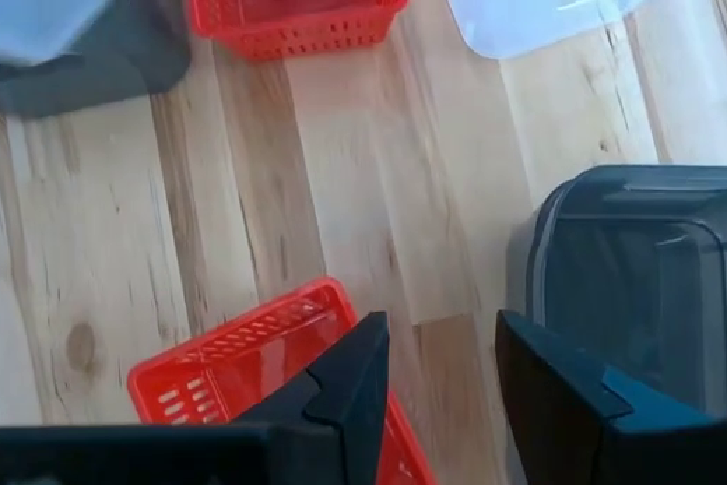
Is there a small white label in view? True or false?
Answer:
False.
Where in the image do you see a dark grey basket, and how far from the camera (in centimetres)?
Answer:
(661, 281), 28.6 centimetres
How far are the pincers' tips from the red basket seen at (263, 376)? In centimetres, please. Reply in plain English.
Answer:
Around 19.7 centimetres to the red basket seen at (263, 376).
